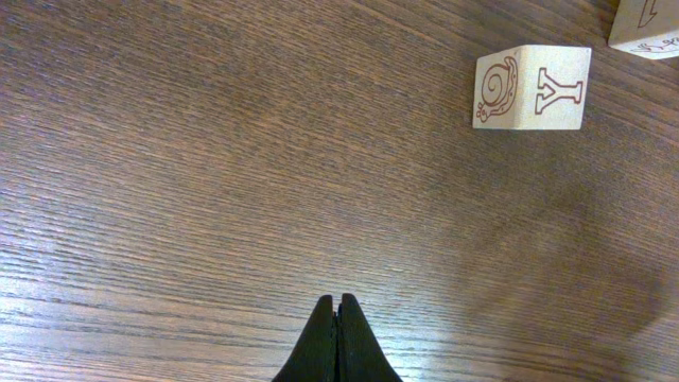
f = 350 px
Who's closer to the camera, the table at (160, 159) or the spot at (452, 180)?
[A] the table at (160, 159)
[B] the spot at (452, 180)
[A] the table at (160, 159)
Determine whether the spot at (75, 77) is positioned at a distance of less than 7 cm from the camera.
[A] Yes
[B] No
[B] No
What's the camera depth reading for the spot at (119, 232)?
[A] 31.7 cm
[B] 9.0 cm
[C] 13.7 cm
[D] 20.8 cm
[C] 13.7 cm
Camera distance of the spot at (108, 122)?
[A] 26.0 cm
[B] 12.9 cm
[B] 12.9 cm
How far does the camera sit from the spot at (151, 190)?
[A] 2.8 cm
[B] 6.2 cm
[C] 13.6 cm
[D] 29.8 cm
[C] 13.6 cm
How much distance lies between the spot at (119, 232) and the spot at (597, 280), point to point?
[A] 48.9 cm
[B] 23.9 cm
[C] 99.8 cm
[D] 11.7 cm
[B] 23.9 cm
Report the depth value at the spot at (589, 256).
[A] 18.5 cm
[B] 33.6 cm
[A] 18.5 cm
